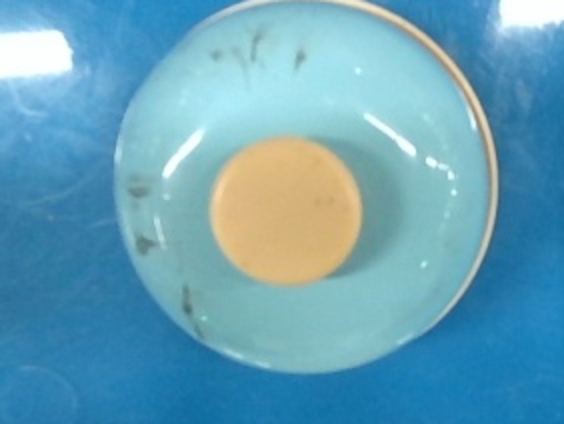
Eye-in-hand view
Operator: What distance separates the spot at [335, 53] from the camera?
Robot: 10.9 centimetres.
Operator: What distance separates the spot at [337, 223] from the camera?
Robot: 10.2 centimetres.
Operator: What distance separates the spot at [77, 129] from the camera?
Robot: 15.1 centimetres.
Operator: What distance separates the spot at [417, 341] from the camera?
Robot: 14.6 centimetres.
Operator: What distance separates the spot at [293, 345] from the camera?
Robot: 11.6 centimetres.
